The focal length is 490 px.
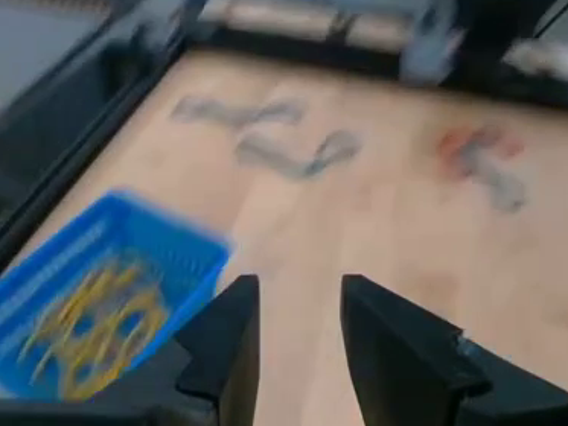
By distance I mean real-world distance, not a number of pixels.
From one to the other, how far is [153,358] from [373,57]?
24.67 inches

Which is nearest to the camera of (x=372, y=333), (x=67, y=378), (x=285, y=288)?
(x=372, y=333)

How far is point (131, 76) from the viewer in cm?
56.8

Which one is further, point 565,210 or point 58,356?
point 565,210

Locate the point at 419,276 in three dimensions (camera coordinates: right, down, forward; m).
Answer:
(0.109, 0.051, 0.405)

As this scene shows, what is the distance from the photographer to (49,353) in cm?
32.0

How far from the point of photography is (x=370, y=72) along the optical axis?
0.613 m

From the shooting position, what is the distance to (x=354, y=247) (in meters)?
0.422

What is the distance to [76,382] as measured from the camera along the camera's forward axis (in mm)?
306

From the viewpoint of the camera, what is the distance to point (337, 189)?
47.5cm

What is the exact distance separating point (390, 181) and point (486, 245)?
10.6cm

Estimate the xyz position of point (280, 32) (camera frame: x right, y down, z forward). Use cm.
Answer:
(-0.5, -24.5, 67.3)

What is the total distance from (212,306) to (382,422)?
0.035 m

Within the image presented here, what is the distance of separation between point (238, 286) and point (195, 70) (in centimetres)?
56.3

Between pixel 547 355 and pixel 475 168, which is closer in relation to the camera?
pixel 547 355

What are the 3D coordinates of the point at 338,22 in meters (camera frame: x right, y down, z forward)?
(0.077, -0.273, 0.713)

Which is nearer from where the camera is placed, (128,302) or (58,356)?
(58,356)

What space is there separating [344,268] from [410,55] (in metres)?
0.346

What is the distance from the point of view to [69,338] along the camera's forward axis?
32.8 cm

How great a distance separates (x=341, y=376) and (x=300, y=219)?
15.0 centimetres

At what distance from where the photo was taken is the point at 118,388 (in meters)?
0.059

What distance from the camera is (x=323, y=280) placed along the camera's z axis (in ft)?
1.294

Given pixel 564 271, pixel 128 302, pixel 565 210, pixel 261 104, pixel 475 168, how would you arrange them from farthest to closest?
pixel 261 104 > pixel 475 168 > pixel 565 210 > pixel 564 271 > pixel 128 302
